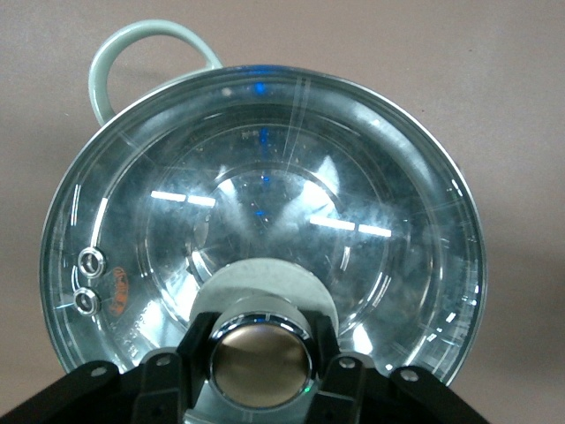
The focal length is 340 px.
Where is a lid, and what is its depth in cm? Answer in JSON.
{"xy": [291, 165], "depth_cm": 20.4}
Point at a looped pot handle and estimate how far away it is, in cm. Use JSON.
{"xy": [139, 30], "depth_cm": 16.6}
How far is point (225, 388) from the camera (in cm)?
13.0
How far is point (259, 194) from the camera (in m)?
0.210
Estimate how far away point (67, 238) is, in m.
0.177
